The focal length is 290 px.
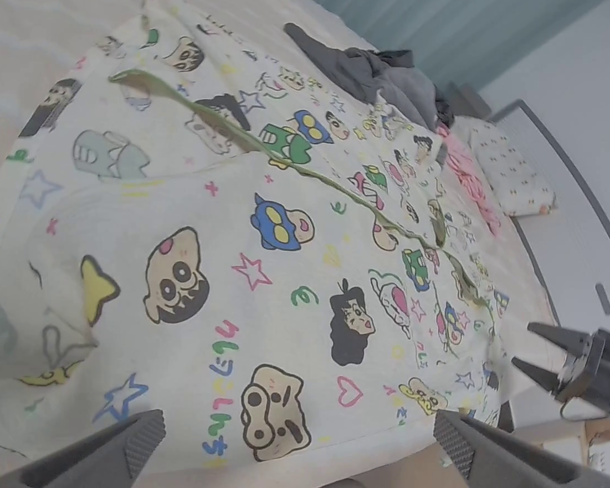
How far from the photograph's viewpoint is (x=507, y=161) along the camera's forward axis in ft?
4.331

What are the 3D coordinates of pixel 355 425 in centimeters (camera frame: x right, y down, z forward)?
(3.3, 11.3, 15.7)

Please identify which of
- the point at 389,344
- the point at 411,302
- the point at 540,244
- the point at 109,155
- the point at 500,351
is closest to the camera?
the point at 109,155

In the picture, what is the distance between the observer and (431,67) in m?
1.653

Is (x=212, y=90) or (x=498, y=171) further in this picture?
(x=498, y=171)

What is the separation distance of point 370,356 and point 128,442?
0.166m

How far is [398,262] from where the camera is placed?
26.8 centimetres

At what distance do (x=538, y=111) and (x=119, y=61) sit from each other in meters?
2.051

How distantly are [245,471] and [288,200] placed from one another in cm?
17.7

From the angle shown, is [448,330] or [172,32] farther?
[448,330]

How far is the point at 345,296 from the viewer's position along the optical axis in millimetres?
205

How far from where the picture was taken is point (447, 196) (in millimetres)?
521

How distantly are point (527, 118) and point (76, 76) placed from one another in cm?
204.4

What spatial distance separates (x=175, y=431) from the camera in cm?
9.9

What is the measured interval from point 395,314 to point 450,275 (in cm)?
16.7

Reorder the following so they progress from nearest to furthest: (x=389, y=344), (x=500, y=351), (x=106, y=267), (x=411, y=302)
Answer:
(x=106, y=267) → (x=389, y=344) → (x=411, y=302) → (x=500, y=351)

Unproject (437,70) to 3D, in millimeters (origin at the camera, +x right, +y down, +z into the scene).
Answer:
(878, -1170, 1677)

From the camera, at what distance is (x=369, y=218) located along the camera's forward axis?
0.885ft

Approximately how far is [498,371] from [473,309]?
0.299 ft

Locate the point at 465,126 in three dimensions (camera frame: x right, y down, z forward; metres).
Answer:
(0.868, -0.654, 1.403)

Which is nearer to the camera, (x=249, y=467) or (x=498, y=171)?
(x=249, y=467)

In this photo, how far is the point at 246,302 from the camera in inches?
5.80

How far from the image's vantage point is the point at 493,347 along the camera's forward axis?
34.1 centimetres
